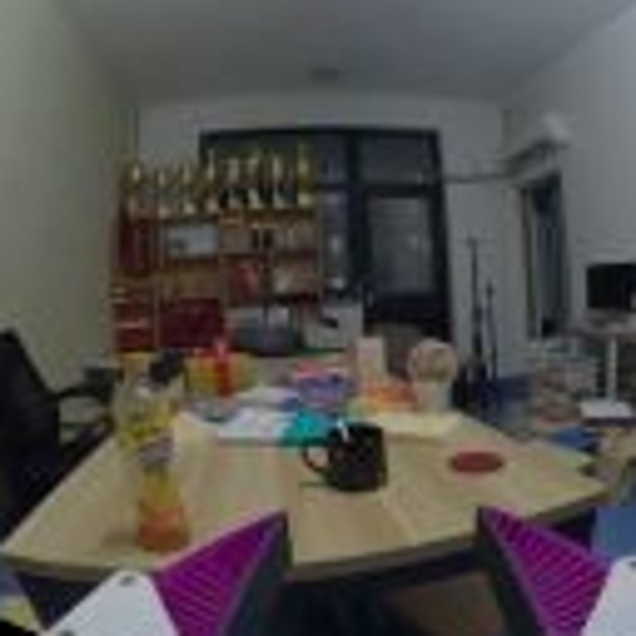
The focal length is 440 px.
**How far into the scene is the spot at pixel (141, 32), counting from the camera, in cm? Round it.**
roughly 228cm

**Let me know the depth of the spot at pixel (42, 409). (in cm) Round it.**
roughly 150cm

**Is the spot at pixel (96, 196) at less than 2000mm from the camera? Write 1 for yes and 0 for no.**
0

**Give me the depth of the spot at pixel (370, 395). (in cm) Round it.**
roughly 107cm

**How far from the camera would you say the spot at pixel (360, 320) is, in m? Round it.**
roughly 3.66m

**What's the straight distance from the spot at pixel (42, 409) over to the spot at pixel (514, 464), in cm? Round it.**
roughly 173cm

